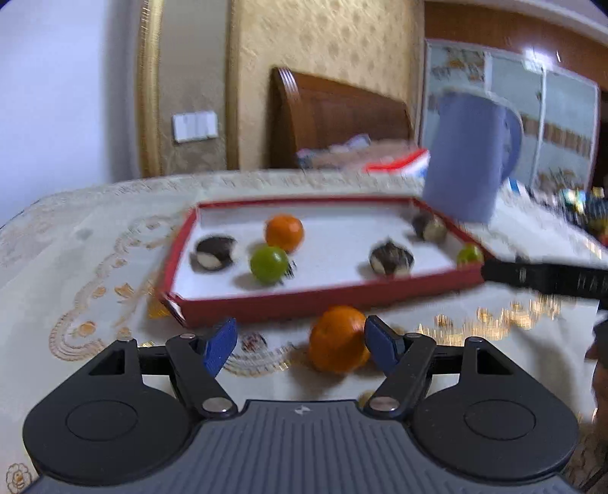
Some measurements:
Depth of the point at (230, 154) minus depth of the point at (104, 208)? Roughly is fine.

60 centimetres

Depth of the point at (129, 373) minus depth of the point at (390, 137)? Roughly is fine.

-194 centimetres

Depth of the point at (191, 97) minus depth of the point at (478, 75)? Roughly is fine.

-157 centimetres

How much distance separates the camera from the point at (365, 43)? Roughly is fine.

156 centimetres

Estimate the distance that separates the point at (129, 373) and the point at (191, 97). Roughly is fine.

97 centimetres

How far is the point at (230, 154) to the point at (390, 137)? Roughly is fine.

148 centimetres

